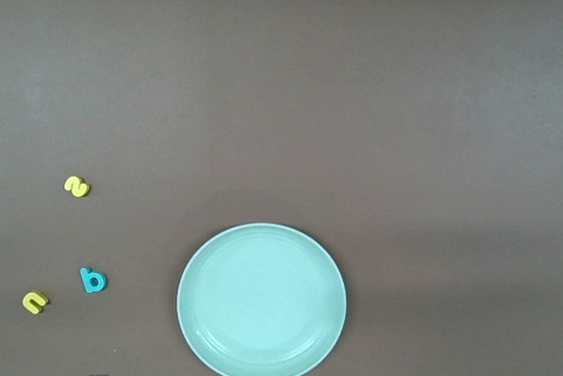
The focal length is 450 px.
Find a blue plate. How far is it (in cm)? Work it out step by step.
Pixel: (260, 301)
Endpoints: (177, 303), (345, 303)
Size in the image = 345 - 177 = 168 px
Actual size ≈ 19.8 cm
Distance from the camera = focal length × actual size / size in the image = 450 × 19.8 / 168 = 53.0 cm
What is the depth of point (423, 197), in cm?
53.4
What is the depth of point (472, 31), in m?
0.50
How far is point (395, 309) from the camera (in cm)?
55.6
